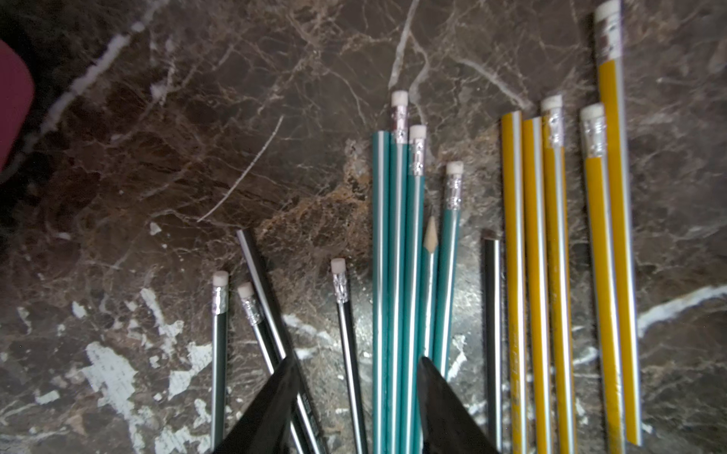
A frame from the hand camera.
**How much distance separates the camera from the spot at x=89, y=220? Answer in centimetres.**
Its depth is about 13.6 centimetres.

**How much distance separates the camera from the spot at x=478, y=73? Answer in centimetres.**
Its depth is about 10.7 centimetres.

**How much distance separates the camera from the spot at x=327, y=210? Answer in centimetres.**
Its depth is about 12.4 centimetres.

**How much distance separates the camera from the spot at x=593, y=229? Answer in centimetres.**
Its depth is about 11.2 centimetres.

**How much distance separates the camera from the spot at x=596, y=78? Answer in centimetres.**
Its depth is about 10.4 centimetres.

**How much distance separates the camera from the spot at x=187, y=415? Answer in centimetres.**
Its depth is about 15.5 centimetres.

